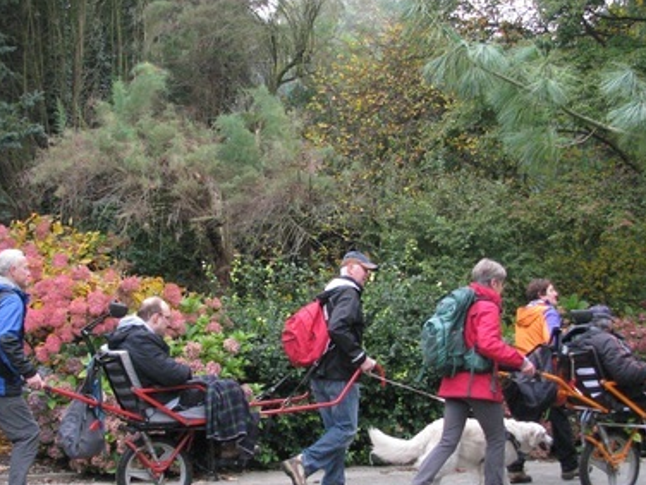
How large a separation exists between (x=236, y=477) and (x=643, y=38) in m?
9.11

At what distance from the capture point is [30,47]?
21541mm

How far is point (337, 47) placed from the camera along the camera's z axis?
24546mm

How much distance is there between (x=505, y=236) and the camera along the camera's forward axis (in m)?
14.8

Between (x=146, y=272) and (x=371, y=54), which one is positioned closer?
(x=146, y=272)

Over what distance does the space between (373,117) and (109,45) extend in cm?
634

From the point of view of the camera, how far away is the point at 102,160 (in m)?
16.5

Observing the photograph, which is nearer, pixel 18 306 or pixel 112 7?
pixel 18 306

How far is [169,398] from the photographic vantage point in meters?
8.63

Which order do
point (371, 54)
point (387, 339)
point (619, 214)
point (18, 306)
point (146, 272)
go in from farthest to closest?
point (371, 54)
point (146, 272)
point (619, 214)
point (387, 339)
point (18, 306)

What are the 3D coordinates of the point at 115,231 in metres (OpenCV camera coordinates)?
(-3.07, -0.16, 16.51)

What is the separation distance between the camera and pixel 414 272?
14477 millimetres

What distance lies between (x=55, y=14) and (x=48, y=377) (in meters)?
13.5

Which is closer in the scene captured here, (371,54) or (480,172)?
(480,172)

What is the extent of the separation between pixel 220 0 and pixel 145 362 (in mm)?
14942

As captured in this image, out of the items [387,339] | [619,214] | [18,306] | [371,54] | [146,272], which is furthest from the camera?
[371,54]

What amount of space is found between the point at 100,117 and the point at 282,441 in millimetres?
8257

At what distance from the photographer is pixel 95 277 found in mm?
11738

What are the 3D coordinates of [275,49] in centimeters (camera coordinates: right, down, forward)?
(-95, -390, 2268)

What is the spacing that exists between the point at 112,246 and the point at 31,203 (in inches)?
149

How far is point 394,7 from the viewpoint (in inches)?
403

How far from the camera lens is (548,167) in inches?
405

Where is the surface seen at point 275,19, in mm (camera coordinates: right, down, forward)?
(-956, -4501, 22743)
